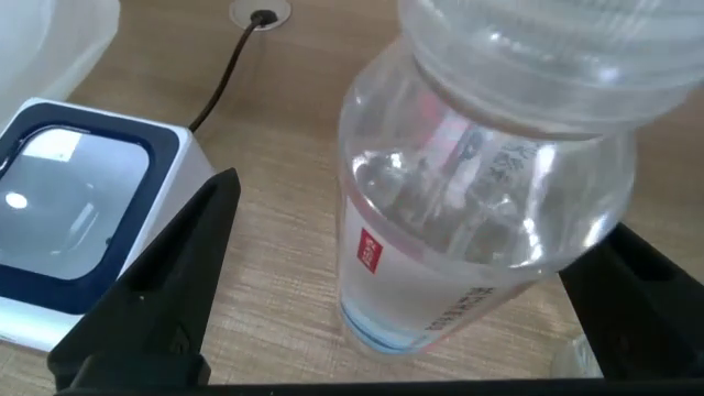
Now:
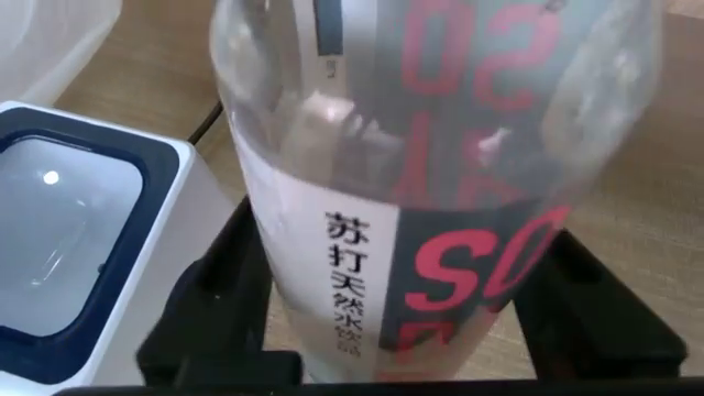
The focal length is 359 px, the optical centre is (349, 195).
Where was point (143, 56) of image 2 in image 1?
[140, 66]
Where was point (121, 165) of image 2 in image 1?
[131, 147]
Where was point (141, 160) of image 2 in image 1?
[148, 142]
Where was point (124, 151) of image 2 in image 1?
[134, 136]
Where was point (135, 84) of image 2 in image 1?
[133, 89]
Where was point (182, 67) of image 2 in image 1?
[175, 75]
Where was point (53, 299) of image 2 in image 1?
[75, 252]
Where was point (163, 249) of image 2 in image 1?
[165, 214]
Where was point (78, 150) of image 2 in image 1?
[93, 136]
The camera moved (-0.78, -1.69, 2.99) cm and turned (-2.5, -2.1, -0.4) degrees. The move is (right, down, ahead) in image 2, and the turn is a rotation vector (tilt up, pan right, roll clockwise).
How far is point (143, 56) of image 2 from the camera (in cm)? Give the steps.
Match in image 1: (140, 66)
Lens distortion: small
With the camera's turn undone = (140, 66) rotated by (2.5, 2.1, 0.4) degrees = (155, 49)
Shift in x = 155 − 143 = 12 px
Pixels from centre = 155 − 349 = -194 px
Depth = (focal length × move right − pixels from centre × move ahead) ÷ shift = (359 × (-0.78) − (-194) × 2.99) ÷ 12 = (-280.02 − (-580.06)) ÷ 12 = 300.04 ÷ 12 = 25.0 cm
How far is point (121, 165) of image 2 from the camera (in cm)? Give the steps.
Match in image 1: (131, 147)
Lens distortion: small
With the camera's turn undone = (131, 147) rotated by (2.5, 2.1, 0.4) degrees = (148, 131)
Shift in y = 131 − 165 = -34 px
Pixels from centre = 131 − 195 = -64 px
Depth = (focal length × move down − pixels from centre × move ahead) ÷ shift = (359 × (-1.69) − (-64) × 2.99) ÷ (-34) = (-606.71 − (-191.36)) ÷ (-34) = -415.35 ÷ (-34) = 12.2 cm
